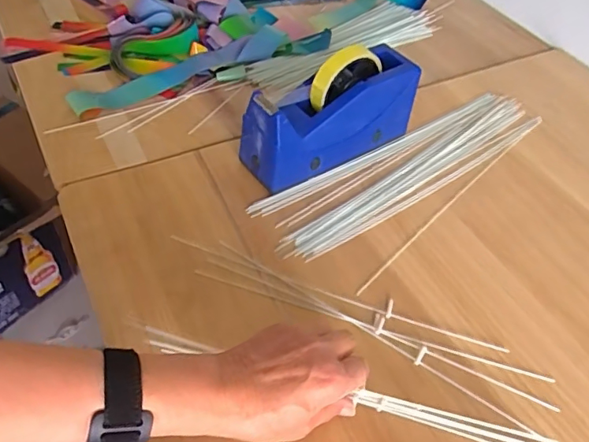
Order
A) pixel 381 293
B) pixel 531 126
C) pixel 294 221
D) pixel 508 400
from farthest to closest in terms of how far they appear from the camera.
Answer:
pixel 531 126
pixel 294 221
pixel 381 293
pixel 508 400

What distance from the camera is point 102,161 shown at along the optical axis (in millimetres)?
563

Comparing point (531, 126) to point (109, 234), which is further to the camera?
point (531, 126)

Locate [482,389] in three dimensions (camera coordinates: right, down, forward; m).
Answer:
(0.156, 0.140, 0.420)

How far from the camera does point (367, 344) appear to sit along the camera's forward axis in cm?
43.0

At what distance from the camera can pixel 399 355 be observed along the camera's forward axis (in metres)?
0.429

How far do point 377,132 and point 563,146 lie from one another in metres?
0.257

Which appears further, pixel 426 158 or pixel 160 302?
pixel 426 158

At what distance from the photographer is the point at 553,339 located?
1.495ft

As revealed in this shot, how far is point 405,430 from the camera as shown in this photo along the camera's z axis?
390 mm

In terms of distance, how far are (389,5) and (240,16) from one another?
255 mm

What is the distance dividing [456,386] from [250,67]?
1.586ft

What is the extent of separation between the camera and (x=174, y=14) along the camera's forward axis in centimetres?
70.1

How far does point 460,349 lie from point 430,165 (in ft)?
0.773

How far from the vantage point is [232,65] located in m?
0.687

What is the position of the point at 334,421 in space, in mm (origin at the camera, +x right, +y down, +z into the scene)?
(31, 155, 388)

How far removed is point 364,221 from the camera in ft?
1.736

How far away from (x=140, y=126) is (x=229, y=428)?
401mm

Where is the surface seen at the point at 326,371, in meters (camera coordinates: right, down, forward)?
(0.022, 0.102, 0.341)

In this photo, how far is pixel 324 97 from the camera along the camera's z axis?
522 mm

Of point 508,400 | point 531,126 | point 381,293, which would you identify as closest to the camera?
point 508,400

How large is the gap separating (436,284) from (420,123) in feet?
0.807

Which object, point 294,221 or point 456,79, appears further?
point 456,79
